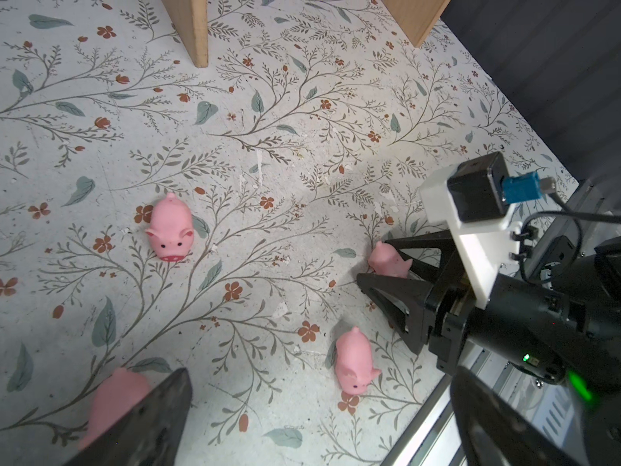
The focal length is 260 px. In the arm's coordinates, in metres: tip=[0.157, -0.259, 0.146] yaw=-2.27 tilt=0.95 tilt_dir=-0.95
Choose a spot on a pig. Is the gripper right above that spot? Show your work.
Pig: at (171, 225)
Going straight down, the gripper lands at: (264, 374)
Offset right in the picture: about -0.084 m
Offset up in the picture: about 0.098 m
Picture right, in the arm's axes = (cos(yaw), sin(yaw)) = (cos(-2.27), sin(-2.27)) = (-0.644, -0.765)
Picture up, in the arm's axes = (-sin(yaw), cos(yaw)) = (0.765, -0.644)
Move = offset right * picture right + offset up * picture up = -0.084 * (-0.644, -0.765) + 0.098 * (0.765, -0.644) = (0.129, 0.001) m
Goal = tip + move = (0.157, -0.259) + (0.129, 0.001) = (0.286, -0.258) m
Length of the move = sqrt(0.129^2 + 0.001^2) = 0.129 m
Lined up (within 0.02 m)? 0.129 >= 0.02, so no
